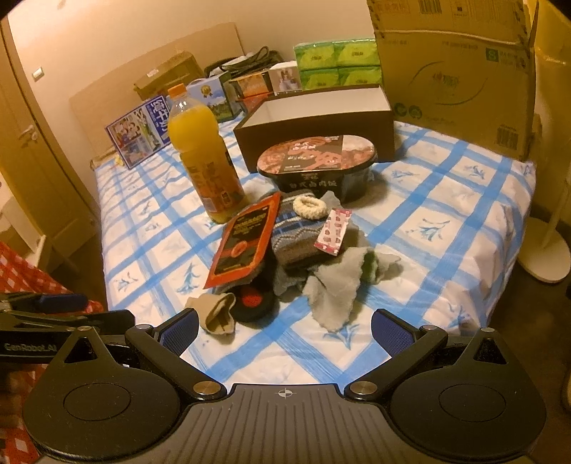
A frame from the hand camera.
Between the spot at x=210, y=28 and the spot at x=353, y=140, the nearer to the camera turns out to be the spot at x=353, y=140.
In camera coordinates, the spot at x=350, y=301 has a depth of 30.0 centimeters.
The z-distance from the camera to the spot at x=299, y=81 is 76.6 centimeters.
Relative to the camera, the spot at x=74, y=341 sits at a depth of 6.3 centimeters.
